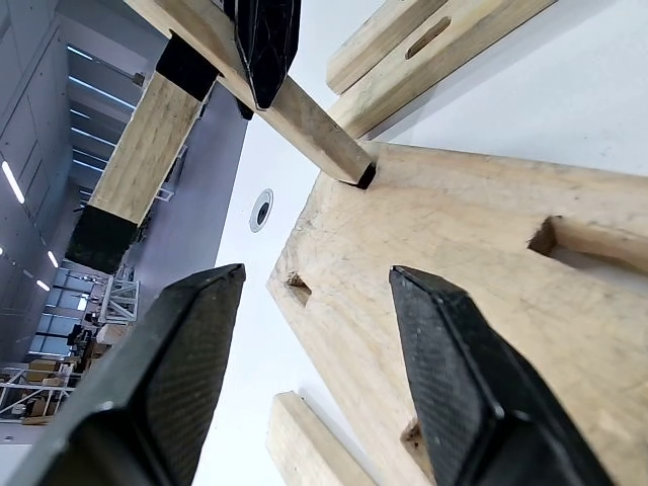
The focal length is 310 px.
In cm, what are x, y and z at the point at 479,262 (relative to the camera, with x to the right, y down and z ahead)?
(6.1, 0.2, 11.9)

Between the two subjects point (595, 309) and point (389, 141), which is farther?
point (389, 141)

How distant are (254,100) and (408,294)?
0.12 metres

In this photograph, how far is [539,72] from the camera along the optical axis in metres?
0.15

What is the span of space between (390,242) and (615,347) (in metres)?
0.09

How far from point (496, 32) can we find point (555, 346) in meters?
0.17

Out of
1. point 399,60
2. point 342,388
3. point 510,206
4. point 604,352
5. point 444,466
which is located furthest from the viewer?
point 399,60

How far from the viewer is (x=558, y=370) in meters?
0.09

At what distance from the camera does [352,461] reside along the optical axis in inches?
6.41

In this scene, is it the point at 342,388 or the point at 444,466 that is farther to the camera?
the point at 342,388

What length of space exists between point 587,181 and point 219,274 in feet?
0.38

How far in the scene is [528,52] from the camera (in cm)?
15.6

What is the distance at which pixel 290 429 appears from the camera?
0.19 m

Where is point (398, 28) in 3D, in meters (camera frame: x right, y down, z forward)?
(0.056, -0.171, 0.229)

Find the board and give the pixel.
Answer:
(485, 253)

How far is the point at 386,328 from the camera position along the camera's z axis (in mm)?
145

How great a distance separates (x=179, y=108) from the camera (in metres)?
0.16

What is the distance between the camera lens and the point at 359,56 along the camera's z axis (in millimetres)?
260
